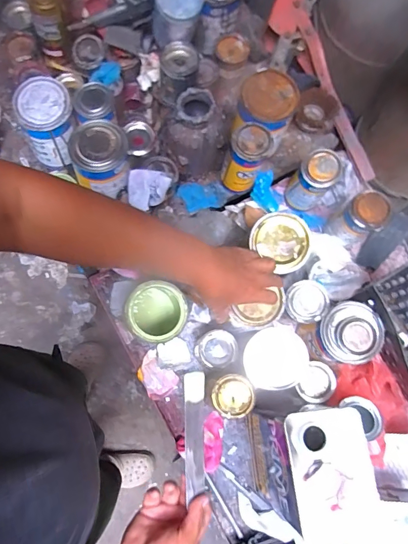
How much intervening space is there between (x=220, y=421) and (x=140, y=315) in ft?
0.853

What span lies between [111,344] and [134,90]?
85.1 centimetres

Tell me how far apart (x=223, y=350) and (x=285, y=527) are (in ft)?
1.107

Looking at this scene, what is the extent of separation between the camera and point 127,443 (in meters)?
1.287

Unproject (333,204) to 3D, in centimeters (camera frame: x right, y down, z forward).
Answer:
(26.1, -13.1, 87.3)

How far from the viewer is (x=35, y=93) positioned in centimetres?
68.8

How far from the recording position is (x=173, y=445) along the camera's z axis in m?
1.268

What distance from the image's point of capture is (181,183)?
31.77 inches

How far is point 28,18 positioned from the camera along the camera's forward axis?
803mm

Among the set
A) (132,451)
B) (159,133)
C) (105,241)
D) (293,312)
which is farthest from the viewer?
(132,451)

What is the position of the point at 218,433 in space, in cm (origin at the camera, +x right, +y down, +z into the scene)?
(2.2, 31.7, 72.2)

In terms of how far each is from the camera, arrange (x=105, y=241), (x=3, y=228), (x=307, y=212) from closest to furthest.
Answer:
1. (x=3, y=228)
2. (x=105, y=241)
3. (x=307, y=212)

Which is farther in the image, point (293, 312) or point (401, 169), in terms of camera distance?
point (401, 169)

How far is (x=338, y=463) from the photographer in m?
0.505

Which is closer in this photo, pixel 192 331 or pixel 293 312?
pixel 293 312

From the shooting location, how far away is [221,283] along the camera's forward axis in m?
0.517

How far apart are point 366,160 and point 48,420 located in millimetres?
799

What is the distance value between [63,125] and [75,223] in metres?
0.408

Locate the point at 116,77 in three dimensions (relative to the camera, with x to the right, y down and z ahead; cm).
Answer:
(-18.0, -37.1, 78.0)

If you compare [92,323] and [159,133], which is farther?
[92,323]

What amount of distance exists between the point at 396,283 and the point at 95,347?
0.974 metres

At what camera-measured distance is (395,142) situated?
878 millimetres

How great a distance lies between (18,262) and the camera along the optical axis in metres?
1.422
